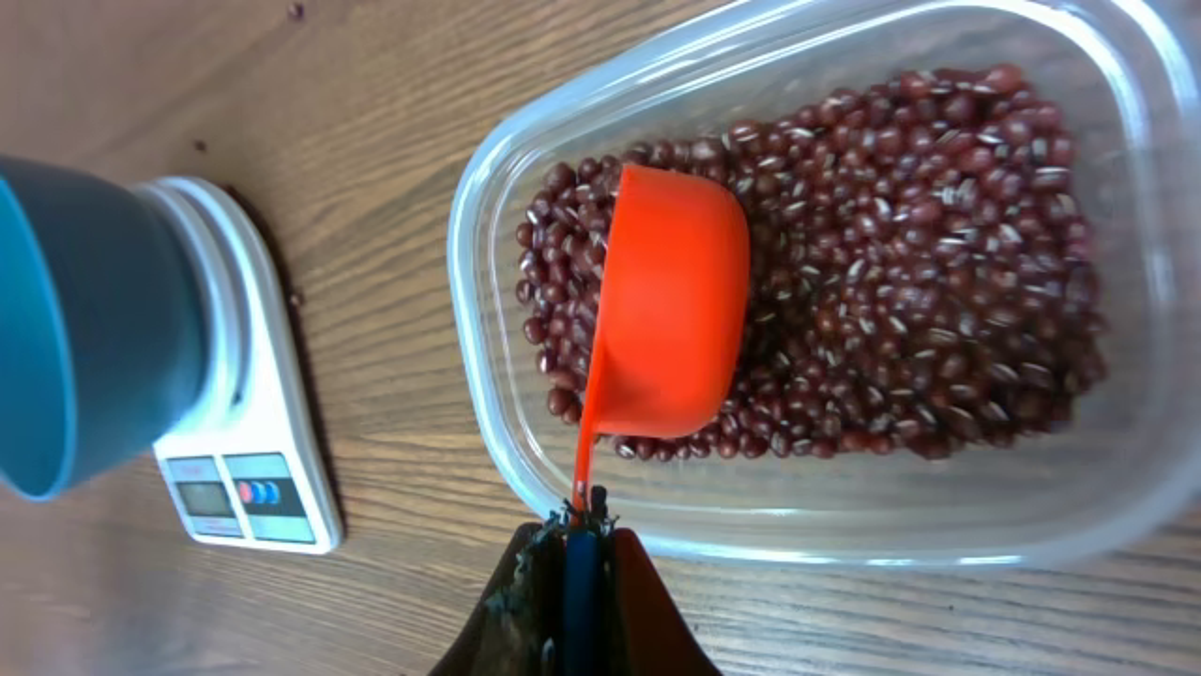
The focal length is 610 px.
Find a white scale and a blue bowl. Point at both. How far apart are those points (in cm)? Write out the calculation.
White scale: pixel (239, 453), depth ≈ 34.3 cm
Blue bowl: pixel (102, 320), depth ≈ 25.2 cm
Offset across the image ≈ 7.3 cm
Depth offset = 34.3 − 25.2 = 9.1 cm
Total distance = √(offset across the image² + depth offset²) = √(7.3² + 9.1²) = 11.7 cm
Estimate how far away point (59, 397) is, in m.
0.346
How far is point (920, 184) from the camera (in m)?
0.145
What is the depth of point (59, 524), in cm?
57.2
